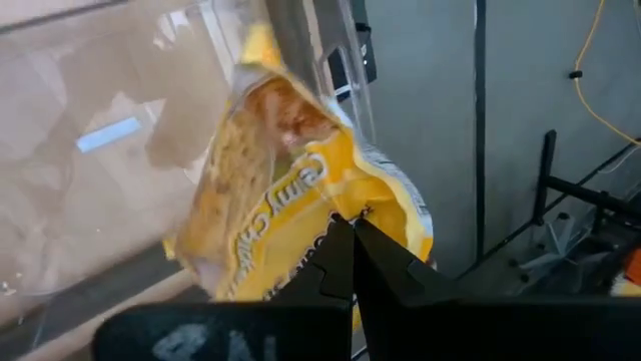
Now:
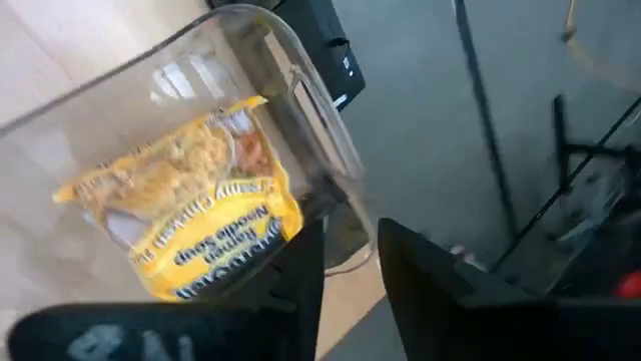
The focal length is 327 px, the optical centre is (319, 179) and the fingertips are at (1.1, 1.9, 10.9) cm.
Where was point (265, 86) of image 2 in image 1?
[292, 50]
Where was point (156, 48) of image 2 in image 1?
out of view
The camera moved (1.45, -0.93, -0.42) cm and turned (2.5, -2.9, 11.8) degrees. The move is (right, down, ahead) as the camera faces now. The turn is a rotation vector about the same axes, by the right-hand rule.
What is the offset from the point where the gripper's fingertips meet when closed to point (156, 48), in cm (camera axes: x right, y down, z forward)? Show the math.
Same point in image 1: out of view, so can't triangulate
Estimated depth ≈ 21.5 cm
Right of the camera = (x − centre x) × depth / focal length = (156 − 319) × 21.5 / 327 = -10.7 cm
Down from the camera = (y − centre y) × depth / focal length = (48 − 179) × 21.5 / 327 = -8.6 cm
From the fingertips = (right, down, depth) − fingertips = (-10.7, -8.6, 21.5) − (1.1, 1.9, 10.9) = (-11.8, -10.5, 10.6) cm
Between the fingers? no
